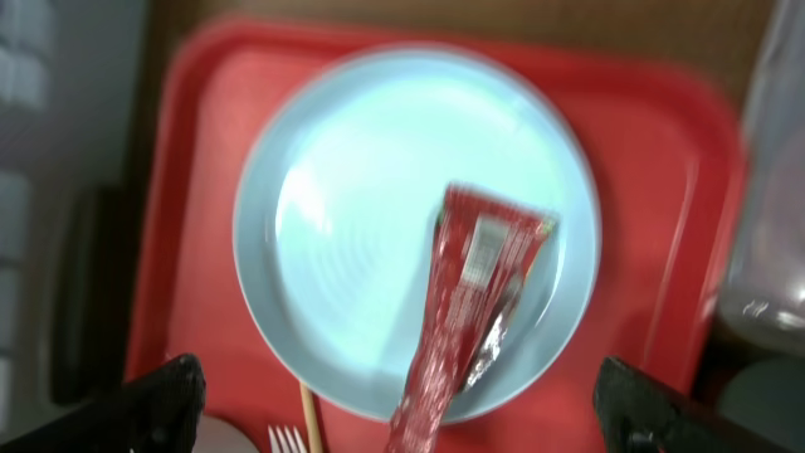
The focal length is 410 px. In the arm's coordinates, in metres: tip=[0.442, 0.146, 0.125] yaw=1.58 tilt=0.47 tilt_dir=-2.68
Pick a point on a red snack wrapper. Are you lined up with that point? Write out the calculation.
Red snack wrapper: at (491, 233)
Where the gripper would land: (448, 293)
Gap right in the picture ≈ 0.020 m
Gap up in the picture ≈ 0.030 m
Picture right, in the arm's axes = (cos(yaw), sin(yaw)) = (cos(1.58), sin(1.58)) = (-0.009, 1.000)
Picture up, in the arm's axes = (-sin(yaw), cos(yaw)) = (-1.000, -0.009)
Move = gap right × picture right + gap up × picture up = 0.020 × (-0.009, 1.000) + 0.030 × (-1.000, -0.009) = (-0.030, 0.020) m
Target = tip + move = (0.442, 0.146) + (-0.030, 0.020) = (0.412, 0.166) m
Length of the move = √((-0.030)² + 0.020²) = 0.036 m
Lined up (within 0.02 m)? 0.036 ≥ 0.02, so no
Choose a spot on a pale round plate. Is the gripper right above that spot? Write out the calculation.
Pale round plate: at (418, 118)
Where the gripper would land: (448, 293)
Gap right in the picture ≈ -0.018 m
Gap up in the picture ≈ 0.090 m
Picture right, in the arm's axes = (cos(yaw), sin(yaw)) = (cos(1.58), sin(1.58)) = (-0.009, 1.000)
Picture up, in the arm's axes = (-sin(yaw), cos(yaw)) = (-1.000, -0.009)
Move = gap right × picture right + gap up × picture up = -0.018 × (-0.009, 1.000) + 0.090 × (-1.000, -0.009) = (-0.090, -0.019) m
Target = tip + move = (0.442, 0.146) + (-0.090, -0.019) = (0.352, 0.127) m
Length of the move = √((-0.090)² + (-0.019)²) = 0.092 m
Lined up (within 0.02 m)? 0.092 ≥ 0.02, so no
